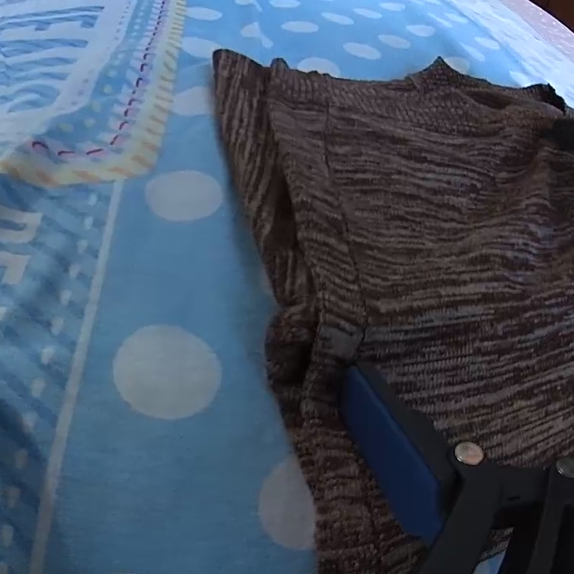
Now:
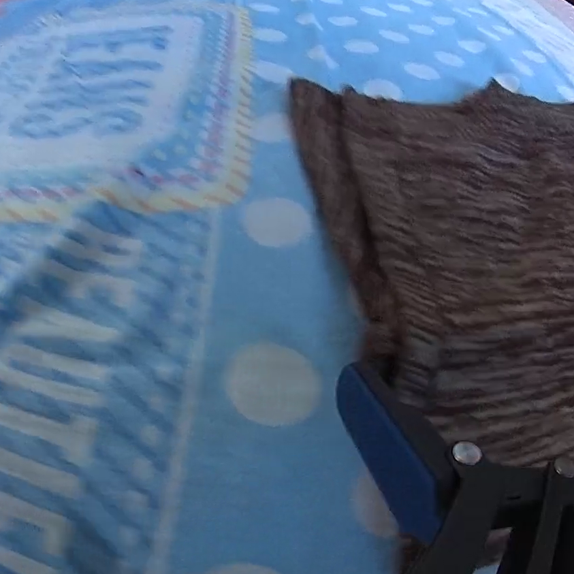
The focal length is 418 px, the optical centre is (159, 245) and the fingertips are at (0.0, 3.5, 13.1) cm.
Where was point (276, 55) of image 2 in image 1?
[208, 32]
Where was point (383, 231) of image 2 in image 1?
[304, 200]
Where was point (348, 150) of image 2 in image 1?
[270, 120]
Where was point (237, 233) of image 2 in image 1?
[139, 206]
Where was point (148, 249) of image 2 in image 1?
[44, 223]
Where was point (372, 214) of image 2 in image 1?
[292, 183]
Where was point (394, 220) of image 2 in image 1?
[317, 190]
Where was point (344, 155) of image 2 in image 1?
[264, 125]
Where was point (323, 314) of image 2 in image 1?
[227, 294]
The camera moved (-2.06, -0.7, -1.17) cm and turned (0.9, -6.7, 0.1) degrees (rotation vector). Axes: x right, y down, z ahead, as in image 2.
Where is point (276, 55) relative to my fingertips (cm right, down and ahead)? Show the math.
Match in image 1: (208, 32)
Lens distortion: noticeable, but triangulation still works here
Without the rotation = (208, 32) rotated by (-0.9, 6.7, -0.1) degrees = (258, 36)
Shift in y = 36 - 55 = -19 px
Pixels from centre = 36 - 245 = -209 px
Depth = (focal length · move down - pixels from centre · move ahead) / shift = (418 · (-0.7) - (-209) · (-1.17)) / (-19) = (-292.6 - 244.53) / (-19) = -537.13 / (-19) = 28.3 cm
Right of the camera ≈ 8.9 cm
Down from the camera ≈ -14.3 cm
From the fingertips = (right, down, depth) - fingertips = (8.9, -14.3, 28.3) - (0.0, 3.5, 13.1) = (8.9, -17.8, 15.2) cm
Between the fingers? no
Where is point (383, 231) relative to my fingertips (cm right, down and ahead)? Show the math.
Match in image 1: (304, 200)
Lens distortion: too large to triangulate
Depth by eye ≈ 14.9 cm
Right of the camera ≈ 8.9 cm
Down from the camera ≈ -0.6 cm
From the fingertips = (right, down, depth) - fingertips = (8.9, -0.6, 14.9) - (0.0, 3.5, 13.1) = (8.9, -4.1, 1.8) cm
Between the fingers? no
